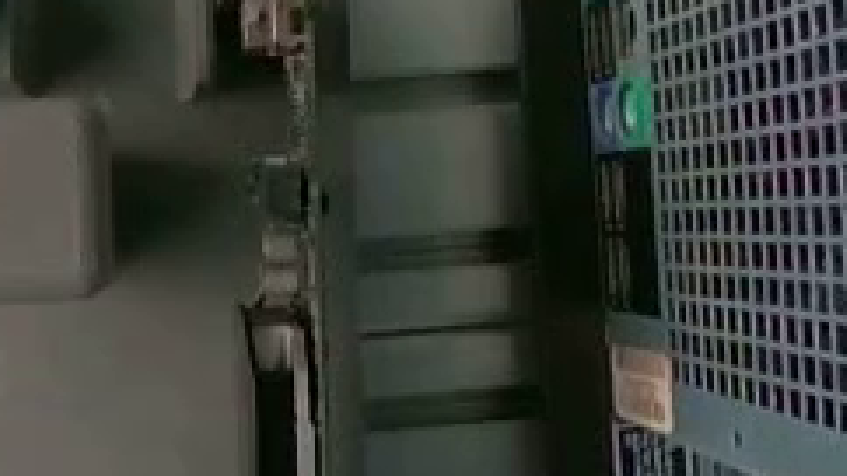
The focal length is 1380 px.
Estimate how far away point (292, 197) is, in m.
0.27
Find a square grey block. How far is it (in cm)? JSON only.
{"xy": [8, 201], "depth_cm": 19.7}
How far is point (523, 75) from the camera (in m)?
0.33
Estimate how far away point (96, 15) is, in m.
0.34
